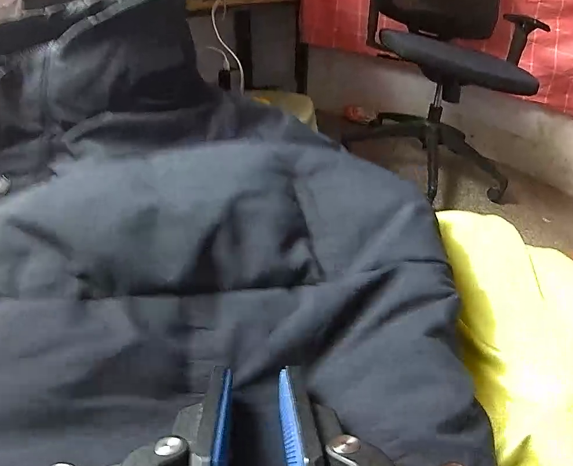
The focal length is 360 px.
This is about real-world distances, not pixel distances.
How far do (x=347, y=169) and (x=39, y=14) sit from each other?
30.0 centimetres

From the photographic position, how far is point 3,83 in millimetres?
196

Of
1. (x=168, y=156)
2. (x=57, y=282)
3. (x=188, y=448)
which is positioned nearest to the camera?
(x=188, y=448)

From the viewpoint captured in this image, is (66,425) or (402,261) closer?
(66,425)

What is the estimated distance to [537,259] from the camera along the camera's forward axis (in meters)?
0.236

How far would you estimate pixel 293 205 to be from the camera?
16.7 cm

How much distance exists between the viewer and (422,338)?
11.9 cm

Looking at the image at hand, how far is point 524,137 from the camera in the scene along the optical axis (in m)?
1.315

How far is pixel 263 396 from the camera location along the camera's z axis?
0.118m

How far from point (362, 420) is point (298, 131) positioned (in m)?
0.190

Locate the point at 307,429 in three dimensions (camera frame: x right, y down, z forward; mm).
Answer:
(6, 50, 82)

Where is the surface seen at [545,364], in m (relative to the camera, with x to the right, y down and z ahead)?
(0.136, 0.061, 0.140)

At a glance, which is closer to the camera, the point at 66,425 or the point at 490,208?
the point at 66,425

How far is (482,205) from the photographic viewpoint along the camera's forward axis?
3.760 feet

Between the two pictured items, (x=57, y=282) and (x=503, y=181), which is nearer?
(x=57, y=282)

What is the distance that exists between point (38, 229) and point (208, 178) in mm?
87

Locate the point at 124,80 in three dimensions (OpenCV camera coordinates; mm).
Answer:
(-107, -109, 213)

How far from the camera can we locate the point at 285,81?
1632mm

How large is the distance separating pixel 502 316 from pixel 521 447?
82 millimetres

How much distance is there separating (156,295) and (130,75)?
0.165m

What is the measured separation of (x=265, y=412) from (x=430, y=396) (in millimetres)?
57

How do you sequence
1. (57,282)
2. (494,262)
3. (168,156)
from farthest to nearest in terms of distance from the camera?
(494,262) → (168,156) → (57,282)

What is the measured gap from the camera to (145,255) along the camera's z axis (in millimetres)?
139
